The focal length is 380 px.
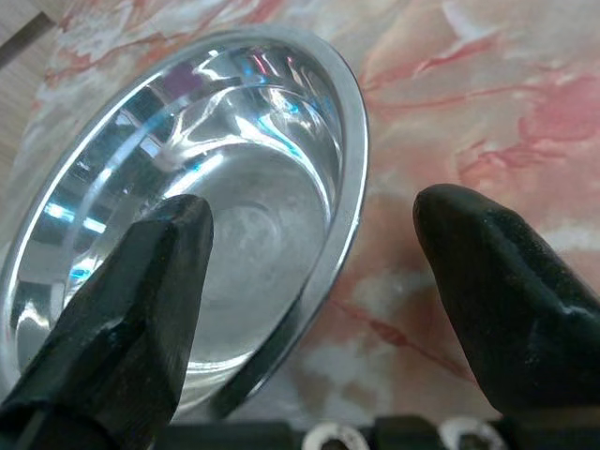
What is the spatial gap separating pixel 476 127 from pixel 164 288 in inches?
4.32

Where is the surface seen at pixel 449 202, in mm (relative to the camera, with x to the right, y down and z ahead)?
(34, -4, 87)

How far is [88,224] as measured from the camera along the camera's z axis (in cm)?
15.9

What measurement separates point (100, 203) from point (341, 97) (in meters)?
0.116

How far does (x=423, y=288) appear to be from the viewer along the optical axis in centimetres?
10.6

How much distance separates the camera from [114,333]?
0.055 metres

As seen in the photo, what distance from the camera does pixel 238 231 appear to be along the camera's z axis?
0.494 feet

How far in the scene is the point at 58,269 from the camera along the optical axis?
14.9 cm

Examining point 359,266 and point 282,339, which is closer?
point 282,339

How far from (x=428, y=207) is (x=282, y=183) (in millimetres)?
67

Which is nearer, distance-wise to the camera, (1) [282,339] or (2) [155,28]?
(1) [282,339]

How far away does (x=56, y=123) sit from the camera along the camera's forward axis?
326mm

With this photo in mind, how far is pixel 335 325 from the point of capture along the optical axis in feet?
0.374

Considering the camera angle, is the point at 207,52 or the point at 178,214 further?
the point at 207,52

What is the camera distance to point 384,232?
0.392 ft

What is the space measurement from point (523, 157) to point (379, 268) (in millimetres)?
54

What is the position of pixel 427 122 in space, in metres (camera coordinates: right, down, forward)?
(0.045, -0.035, 0.135)

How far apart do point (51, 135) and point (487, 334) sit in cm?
36.4

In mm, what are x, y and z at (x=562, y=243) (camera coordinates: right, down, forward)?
(67, 6, 96)

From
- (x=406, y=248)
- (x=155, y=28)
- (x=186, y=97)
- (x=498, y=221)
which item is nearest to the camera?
(x=498, y=221)

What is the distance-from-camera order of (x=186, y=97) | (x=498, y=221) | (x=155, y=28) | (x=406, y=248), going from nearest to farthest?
1. (x=498, y=221)
2. (x=406, y=248)
3. (x=186, y=97)
4. (x=155, y=28)

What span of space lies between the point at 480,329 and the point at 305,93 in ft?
0.323

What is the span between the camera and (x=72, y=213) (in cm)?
15.7
